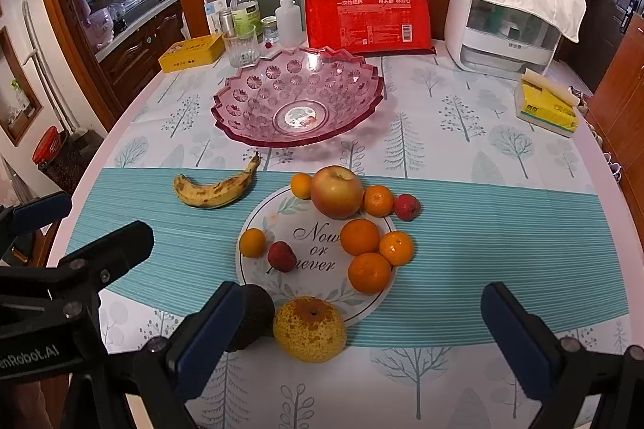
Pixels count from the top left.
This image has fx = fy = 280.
the apple at (337, 192) span across (cm) = 6.2
Euclidean the apple at (337, 192)–the white plate at (291, 219) (cm) = 8.3
camera range to the white plate (cm) = 35.8
